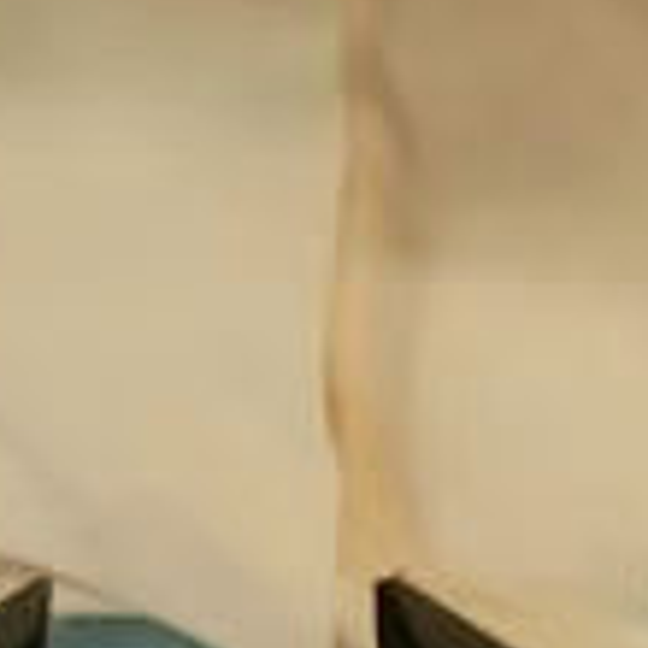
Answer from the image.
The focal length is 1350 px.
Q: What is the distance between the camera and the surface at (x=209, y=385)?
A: 24.7 centimetres.
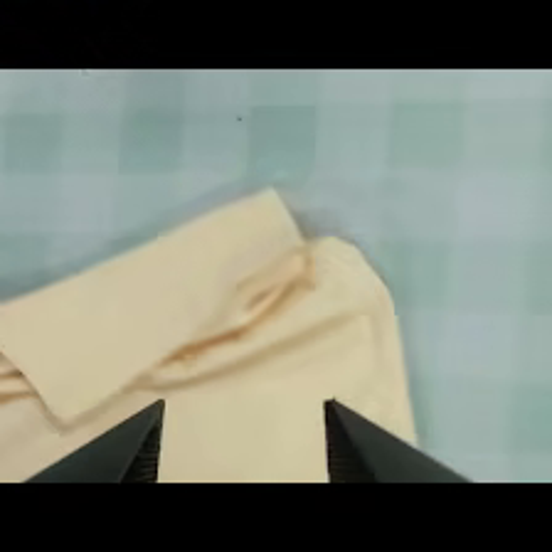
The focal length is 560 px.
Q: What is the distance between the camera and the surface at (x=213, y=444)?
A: 32.6 centimetres.
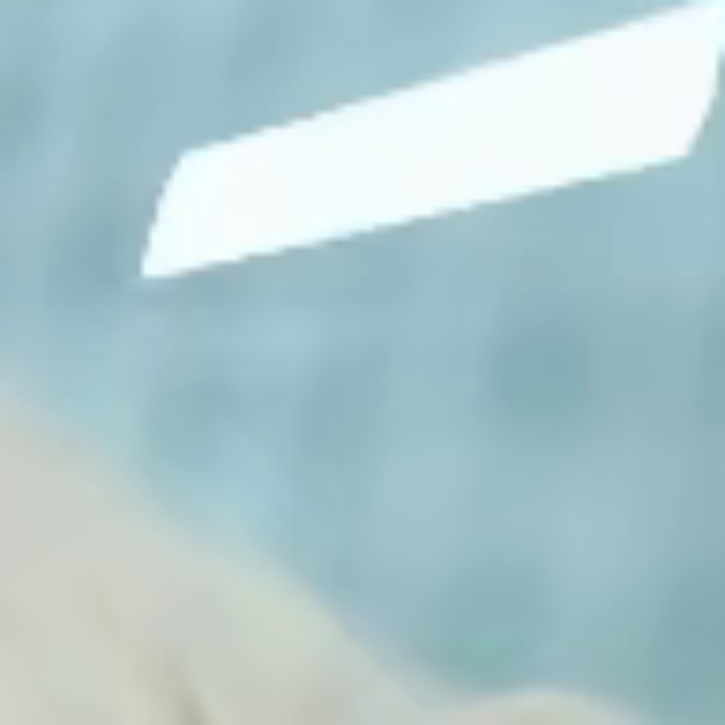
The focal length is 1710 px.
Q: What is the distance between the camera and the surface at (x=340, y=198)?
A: 61.5 centimetres.
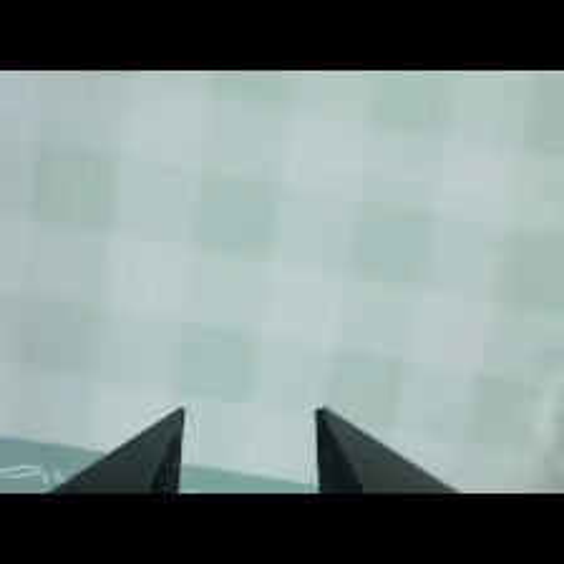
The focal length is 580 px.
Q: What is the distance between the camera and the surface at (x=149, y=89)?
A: 28.0 centimetres.
